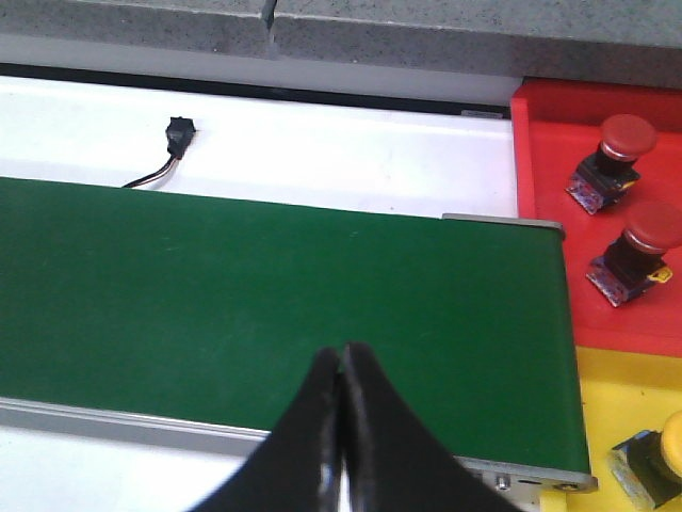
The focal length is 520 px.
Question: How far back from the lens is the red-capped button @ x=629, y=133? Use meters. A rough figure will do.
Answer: 0.38 meters.

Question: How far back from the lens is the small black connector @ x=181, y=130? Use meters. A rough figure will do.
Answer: 0.47 meters.

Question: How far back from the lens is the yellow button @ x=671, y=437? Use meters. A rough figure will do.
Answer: 0.26 meters.

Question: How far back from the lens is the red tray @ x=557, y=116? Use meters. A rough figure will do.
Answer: 0.48 meters.

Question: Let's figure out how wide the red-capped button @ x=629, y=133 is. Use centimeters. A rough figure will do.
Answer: 4 centimeters.

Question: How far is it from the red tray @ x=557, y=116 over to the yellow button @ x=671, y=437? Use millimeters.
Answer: 305 millimeters.

